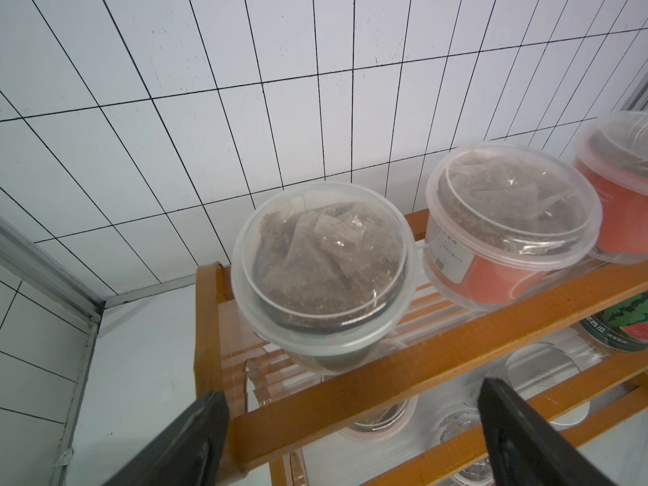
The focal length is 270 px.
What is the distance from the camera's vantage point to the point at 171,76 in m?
0.327

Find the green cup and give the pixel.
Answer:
(324,270)

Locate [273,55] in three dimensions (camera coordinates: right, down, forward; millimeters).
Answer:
(-61, -216, 340)

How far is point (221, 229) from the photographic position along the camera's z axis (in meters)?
0.496

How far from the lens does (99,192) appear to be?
0.395 m

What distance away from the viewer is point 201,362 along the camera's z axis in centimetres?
13.0

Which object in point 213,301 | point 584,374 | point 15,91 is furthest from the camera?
point 15,91

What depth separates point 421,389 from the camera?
5.20 inches

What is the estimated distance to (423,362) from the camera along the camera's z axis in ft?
0.446

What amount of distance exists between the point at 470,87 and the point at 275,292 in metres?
0.507

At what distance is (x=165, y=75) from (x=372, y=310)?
0.364m

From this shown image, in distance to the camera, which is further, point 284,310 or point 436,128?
point 436,128

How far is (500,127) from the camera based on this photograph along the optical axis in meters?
0.528

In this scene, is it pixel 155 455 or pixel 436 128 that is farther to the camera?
pixel 436 128

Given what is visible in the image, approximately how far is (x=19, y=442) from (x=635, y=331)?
0.713 metres

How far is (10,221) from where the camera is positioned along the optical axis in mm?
388

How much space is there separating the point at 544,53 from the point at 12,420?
93.1 centimetres

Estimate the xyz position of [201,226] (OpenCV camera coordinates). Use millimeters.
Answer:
(-210, -27, 481)
